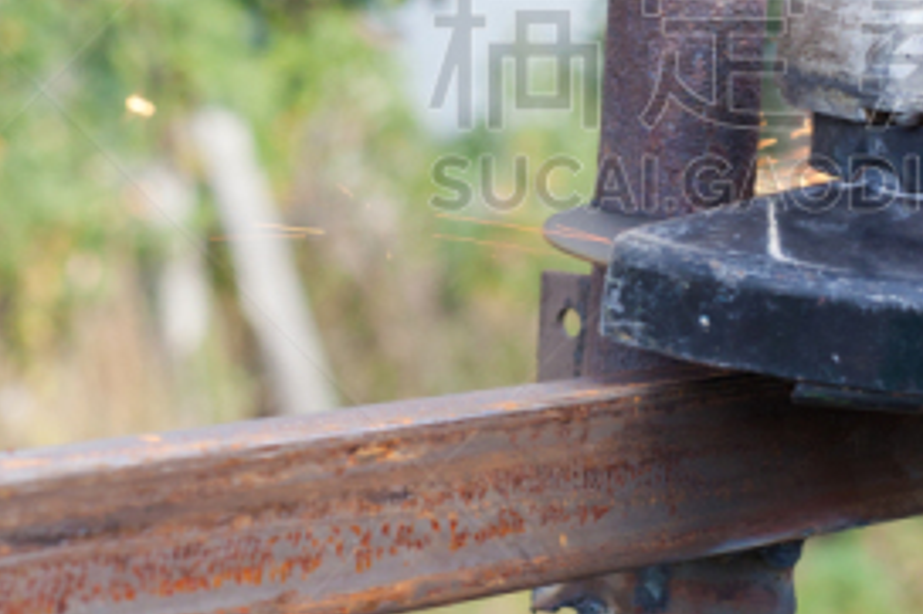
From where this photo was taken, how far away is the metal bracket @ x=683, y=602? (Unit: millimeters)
Estimated at 651 mm.
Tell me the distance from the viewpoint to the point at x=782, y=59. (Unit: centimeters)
I'd estimate 68.8 cm.
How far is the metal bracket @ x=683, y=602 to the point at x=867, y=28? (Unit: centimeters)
approx 13.1 cm
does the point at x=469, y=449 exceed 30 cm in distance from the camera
Yes
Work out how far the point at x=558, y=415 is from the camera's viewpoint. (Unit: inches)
Roughly 23.9 in from the viewpoint.
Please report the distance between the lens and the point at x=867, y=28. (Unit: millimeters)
Estimated at 660 mm.
